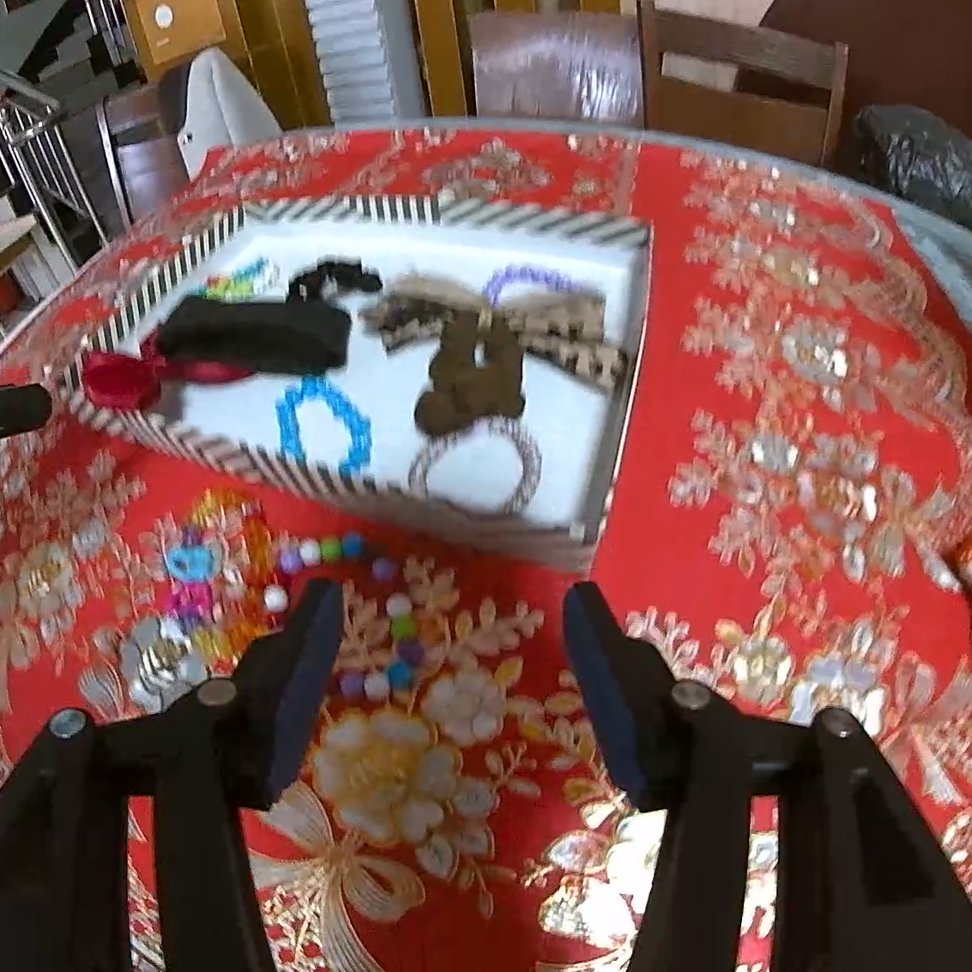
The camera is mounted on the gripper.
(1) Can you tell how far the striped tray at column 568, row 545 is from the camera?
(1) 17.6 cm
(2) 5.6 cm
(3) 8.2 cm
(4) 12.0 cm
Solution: (1) 17.6 cm
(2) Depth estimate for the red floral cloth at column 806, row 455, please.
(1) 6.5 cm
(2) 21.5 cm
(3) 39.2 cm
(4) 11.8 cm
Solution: (2) 21.5 cm
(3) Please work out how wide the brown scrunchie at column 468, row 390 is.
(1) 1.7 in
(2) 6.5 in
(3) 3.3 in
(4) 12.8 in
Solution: (1) 1.7 in
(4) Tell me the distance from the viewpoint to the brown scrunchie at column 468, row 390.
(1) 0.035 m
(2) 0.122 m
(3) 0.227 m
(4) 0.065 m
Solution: (3) 0.227 m
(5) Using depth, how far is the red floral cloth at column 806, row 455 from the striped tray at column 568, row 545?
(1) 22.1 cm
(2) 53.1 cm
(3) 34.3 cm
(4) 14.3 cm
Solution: (4) 14.3 cm
